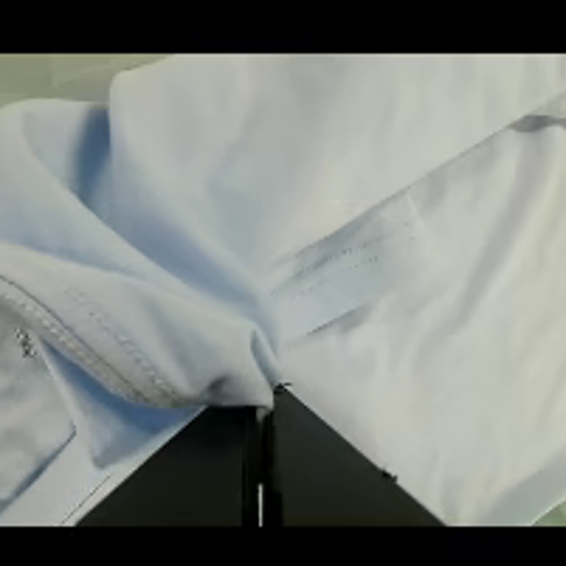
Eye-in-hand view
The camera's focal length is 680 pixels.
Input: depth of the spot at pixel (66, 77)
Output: 0.212 m
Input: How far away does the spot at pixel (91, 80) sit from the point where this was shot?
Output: 0.216 m
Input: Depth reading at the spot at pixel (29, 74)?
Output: 0.207 m
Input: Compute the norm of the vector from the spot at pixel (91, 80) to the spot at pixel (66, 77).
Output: 0.008 m
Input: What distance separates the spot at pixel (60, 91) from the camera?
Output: 0.212 m
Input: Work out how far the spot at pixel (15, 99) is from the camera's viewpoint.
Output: 0.205 m
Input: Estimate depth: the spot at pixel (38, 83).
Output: 0.209 m
